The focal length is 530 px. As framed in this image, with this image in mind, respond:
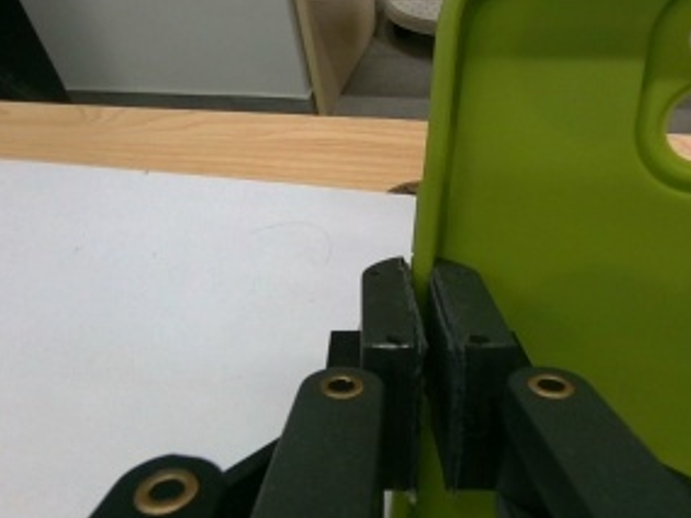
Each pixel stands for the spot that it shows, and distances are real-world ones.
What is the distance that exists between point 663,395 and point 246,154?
280 millimetres

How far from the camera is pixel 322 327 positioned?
201 mm

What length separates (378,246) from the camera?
22.7cm

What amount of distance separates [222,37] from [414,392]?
4.810ft

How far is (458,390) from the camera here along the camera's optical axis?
72 mm

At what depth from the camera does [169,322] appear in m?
0.215

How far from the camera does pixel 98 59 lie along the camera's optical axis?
5.035 ft

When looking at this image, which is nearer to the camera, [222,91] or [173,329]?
[173,329]

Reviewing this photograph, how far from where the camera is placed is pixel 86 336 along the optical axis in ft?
0.707

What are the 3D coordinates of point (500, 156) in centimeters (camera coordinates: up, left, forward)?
(1.8, -2.7, 9.2)

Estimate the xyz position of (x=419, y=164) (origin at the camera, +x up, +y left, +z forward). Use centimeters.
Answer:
(5.4, -4.3, 30.1)

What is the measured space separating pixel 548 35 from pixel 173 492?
8.6 centimetres

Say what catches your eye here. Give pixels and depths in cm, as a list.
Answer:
- green phone case (633, 295): 9.1 cm

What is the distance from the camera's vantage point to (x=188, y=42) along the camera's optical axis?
1.414 meters

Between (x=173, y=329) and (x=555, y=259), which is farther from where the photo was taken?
(x=173, y=329)

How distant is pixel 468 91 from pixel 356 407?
5.8cm

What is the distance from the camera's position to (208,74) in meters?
1.476

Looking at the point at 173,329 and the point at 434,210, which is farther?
the point at 173,329
